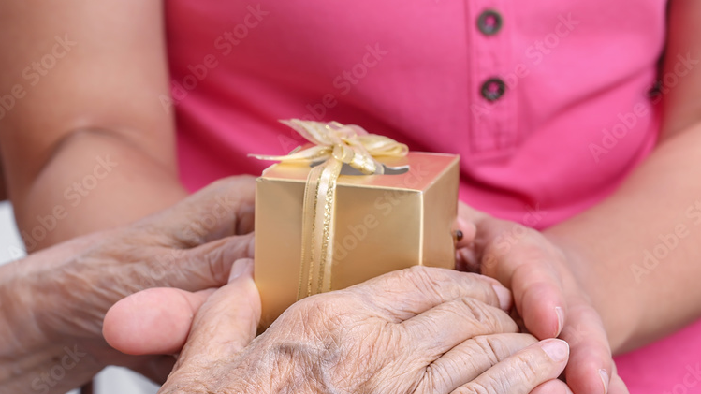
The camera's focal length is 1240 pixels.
<question>the depth at the gold gift box at (359,225)?</question>
<answer>44.1cm</answer>
<question>From the image, estimate how long the gift box lid at (392,178) really is.</question>
<answer>7.2cm</answer>
<question>Based on this photo, what's the distance between the gold gift box at (359,225) and the gift box lid at (392,178)?</question>
<answer>2.1cm</answer>
